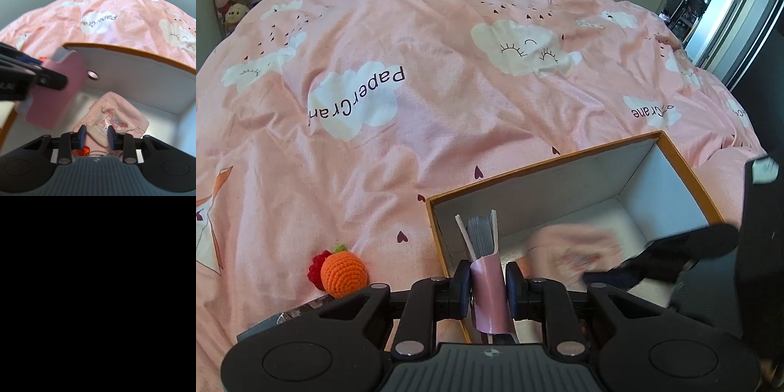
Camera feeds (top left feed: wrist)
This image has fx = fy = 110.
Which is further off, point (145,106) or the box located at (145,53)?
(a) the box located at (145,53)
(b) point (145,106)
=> (b)
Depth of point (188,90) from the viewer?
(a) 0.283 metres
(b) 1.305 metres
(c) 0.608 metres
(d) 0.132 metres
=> (d)
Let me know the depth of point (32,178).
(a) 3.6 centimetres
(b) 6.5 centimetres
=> (a)
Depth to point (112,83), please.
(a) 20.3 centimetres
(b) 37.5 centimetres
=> (a)
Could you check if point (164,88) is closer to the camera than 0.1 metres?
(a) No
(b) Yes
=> (a)
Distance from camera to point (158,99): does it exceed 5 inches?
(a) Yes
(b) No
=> (a)
